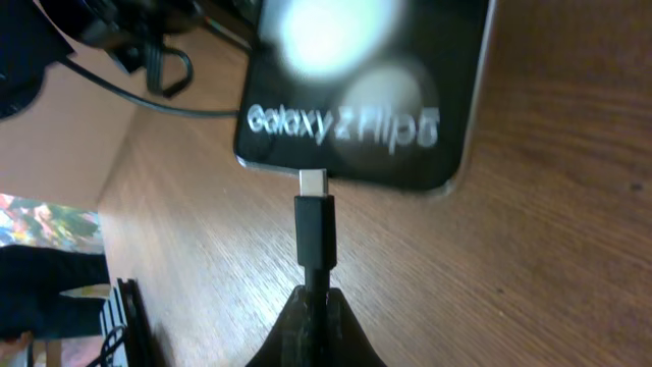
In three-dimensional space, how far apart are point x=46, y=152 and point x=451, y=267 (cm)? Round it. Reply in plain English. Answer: Going straight from point x=46, y=152 to point x=451, y=267 covers 75 centimeters.
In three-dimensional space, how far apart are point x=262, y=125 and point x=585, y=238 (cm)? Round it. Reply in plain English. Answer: Going straight from point x=262, y=125 to point x=585, y=238 covers 14 centimeters.
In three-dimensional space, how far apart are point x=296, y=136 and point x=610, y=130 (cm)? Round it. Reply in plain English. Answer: Going straight from point x=296, y=136 to point x=610, y=130 covers 14 centimeters.
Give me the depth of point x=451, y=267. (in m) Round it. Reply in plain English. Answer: Point x=451, y=267 sits 0.16 meters from the camera.
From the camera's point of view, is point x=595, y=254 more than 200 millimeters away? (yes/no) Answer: no
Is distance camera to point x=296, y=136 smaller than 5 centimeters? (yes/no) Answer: no
